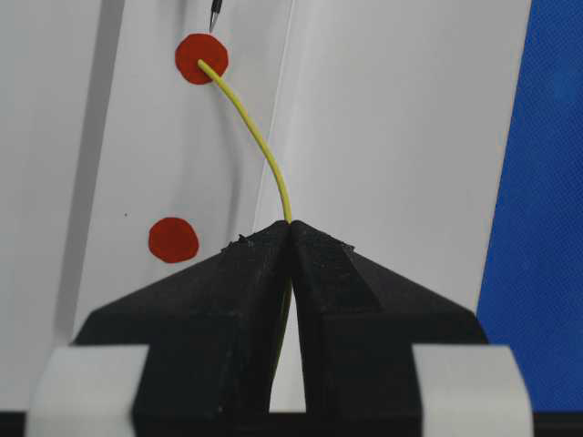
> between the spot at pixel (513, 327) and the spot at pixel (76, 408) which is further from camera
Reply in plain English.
It's the spot at pixel (513, 327).
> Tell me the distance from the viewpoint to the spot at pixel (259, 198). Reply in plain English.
I'd say 19.5cm.
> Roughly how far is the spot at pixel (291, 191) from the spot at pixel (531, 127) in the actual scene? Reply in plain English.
Close to 9.4cm.
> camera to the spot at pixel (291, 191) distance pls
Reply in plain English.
Its depth is about 21.6cm.
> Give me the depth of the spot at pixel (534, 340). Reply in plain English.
I'd say 22.6cm.
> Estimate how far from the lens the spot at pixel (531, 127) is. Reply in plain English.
That's 21.9cm.
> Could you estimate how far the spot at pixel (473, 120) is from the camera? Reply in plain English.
21.5cm from the camera.
